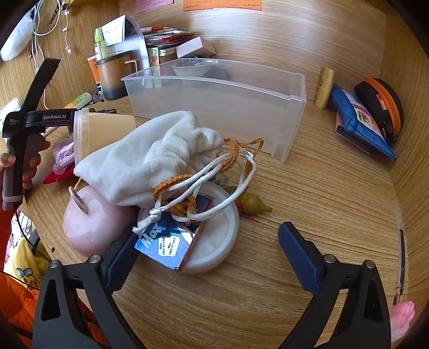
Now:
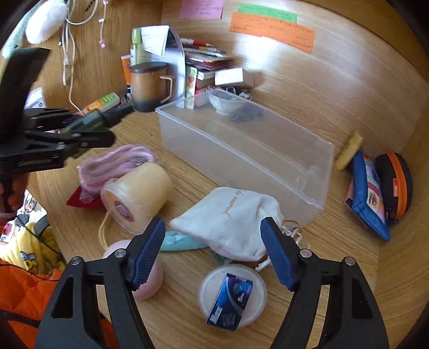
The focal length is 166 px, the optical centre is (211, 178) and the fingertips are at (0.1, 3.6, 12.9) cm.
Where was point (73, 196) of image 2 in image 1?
[48, 175]
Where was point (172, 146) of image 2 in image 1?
[144, 112]
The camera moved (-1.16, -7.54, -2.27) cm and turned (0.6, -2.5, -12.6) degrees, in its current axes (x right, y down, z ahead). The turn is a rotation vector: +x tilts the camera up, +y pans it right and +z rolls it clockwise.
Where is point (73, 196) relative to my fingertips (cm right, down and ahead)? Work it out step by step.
Match in image 1: (48, 175)
Lens distortion: too large to triangulate
Depth by eye ≈ 16.5 cm
Right of the camera ≈ -18.7 cm
Down from the camera ≈ 2.4 cm
Offset = (right, down, depth) − fingertips = (-18.7, 2.4, 16.5) − (0.1, 3.6, 12.9) = (-18.8, -1.2, 3.6) cm
Between the fingers? no
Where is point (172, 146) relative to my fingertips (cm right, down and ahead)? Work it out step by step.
Match in image 1: (144, 112)
Lens distortion: too large to triangulate
Depth by eye ≈ 26.3 cm
Right of the camera ≈ -6.4 cm
Down from the camera ≈ -5.1 cm
Offset = (right, down, depth) − fingertips = (-6.4, -5.1, 26.3) − (0.1, 3.6, 12.9) = (-6.5, -8.7, 13.4) cm
Between the fingers? no
